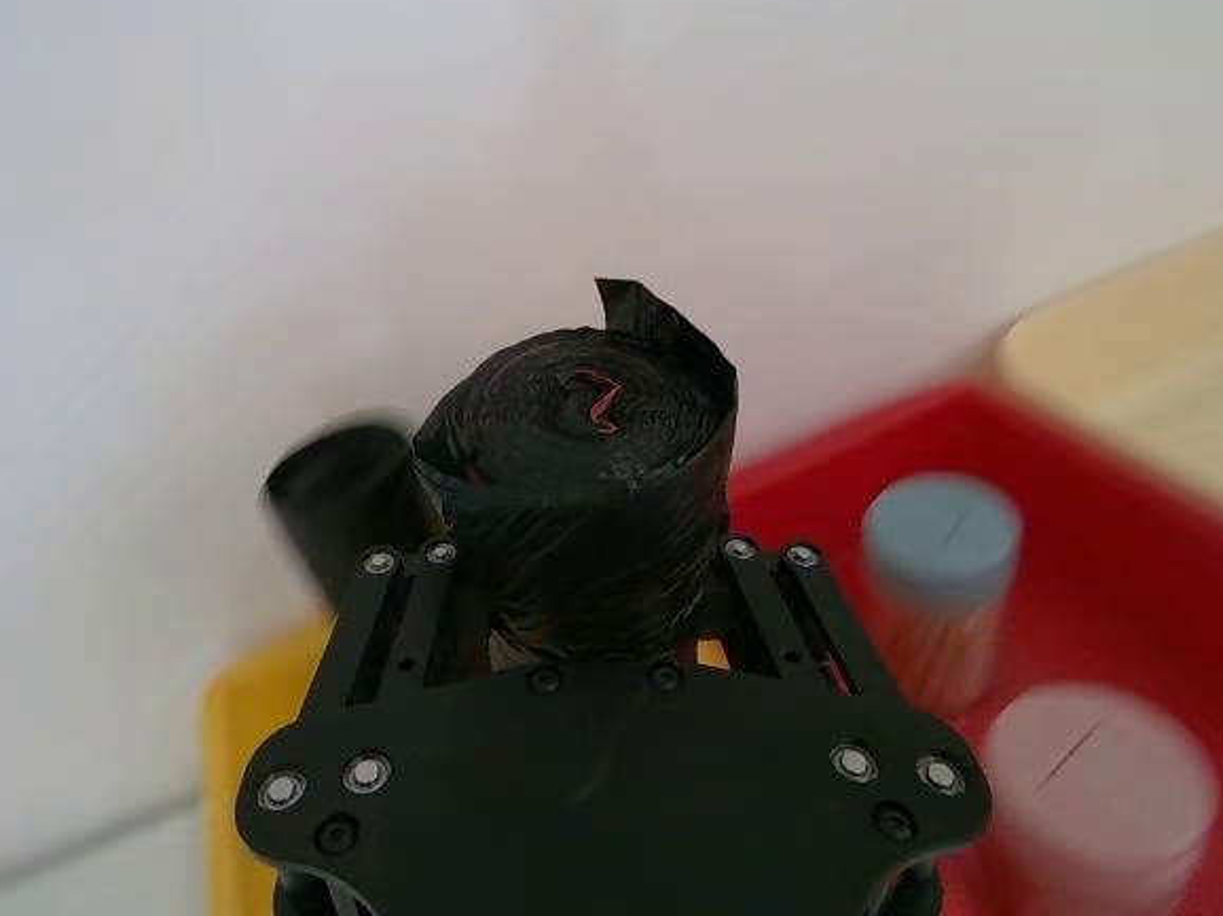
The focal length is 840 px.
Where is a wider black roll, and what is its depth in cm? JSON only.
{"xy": [574, 462], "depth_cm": 14.0}
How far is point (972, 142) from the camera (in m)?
0.36
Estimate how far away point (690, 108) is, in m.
0.30
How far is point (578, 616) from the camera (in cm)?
14.5
